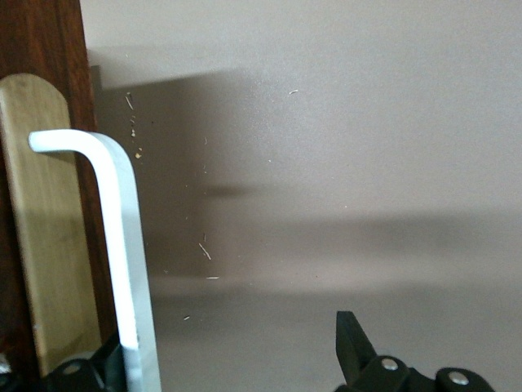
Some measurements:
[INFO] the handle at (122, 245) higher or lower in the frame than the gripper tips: higher
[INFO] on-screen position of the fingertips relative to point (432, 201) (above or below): below
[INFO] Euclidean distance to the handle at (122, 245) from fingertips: 8.2 cm
